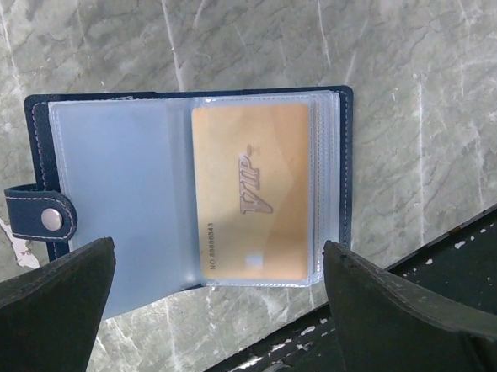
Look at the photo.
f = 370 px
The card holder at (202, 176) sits eighteen centimetres from the camera.
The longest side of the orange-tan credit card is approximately nine centimetres.
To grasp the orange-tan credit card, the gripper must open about five centimetres.
